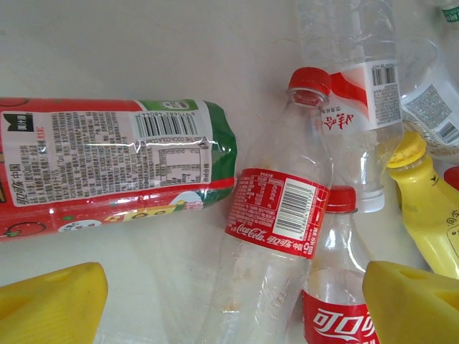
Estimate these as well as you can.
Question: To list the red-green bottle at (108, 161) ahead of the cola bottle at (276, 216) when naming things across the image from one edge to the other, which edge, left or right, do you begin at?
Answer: left

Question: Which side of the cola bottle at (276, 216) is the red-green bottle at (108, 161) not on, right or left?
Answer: right

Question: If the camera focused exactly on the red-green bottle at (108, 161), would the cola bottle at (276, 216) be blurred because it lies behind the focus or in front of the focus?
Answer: behind the focus

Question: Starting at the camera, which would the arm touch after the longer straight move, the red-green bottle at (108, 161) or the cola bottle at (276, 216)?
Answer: the cola bottle

